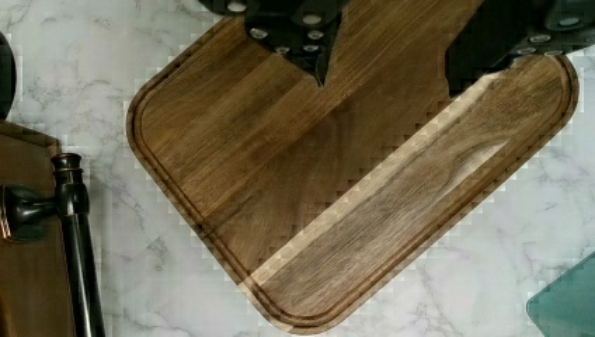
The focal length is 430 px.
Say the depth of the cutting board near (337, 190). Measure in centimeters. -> about 43.0 centimeters
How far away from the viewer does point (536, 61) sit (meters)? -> about 0.440 meters
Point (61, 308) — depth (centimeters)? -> about 40.8 centimeters
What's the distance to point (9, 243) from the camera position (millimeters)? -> about 363 millimeters
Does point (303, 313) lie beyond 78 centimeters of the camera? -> no
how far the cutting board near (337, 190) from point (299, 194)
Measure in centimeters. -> about 3.8 centimeters
